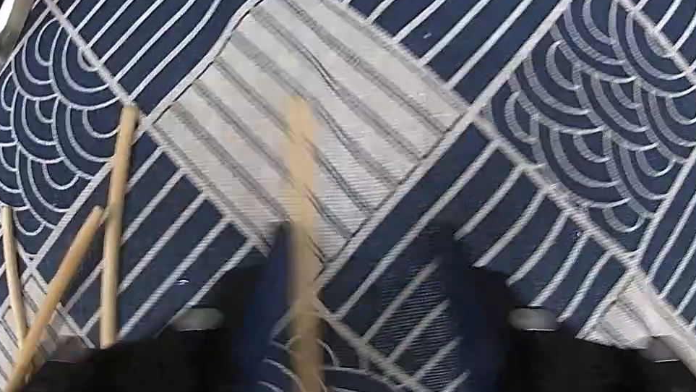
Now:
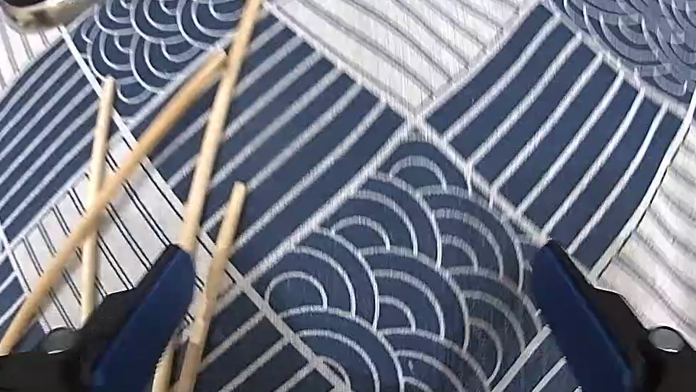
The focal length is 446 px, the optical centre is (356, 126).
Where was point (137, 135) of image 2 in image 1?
[44, 275]
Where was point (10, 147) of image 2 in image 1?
out of view
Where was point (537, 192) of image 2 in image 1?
[436, 360]
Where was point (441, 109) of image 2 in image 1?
[335, 277]
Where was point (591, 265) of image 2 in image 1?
out of view
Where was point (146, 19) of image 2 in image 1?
[24, 129]
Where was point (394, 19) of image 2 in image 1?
[286, 149]
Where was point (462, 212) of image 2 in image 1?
[353, 390]
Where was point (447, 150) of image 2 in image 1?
[339, 326]
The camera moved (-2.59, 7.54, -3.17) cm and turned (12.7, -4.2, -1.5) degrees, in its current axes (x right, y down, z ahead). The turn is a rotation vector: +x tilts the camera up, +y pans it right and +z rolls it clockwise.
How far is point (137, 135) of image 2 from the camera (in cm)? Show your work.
Match in image 1: (44, 275)
Lens distortion: too large to triangulate
Depth by eye ~ 15.1 cm
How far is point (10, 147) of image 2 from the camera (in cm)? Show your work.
Match in image 1: out of view, so can't triangulate
Depth by eye ~ 15.5 cm
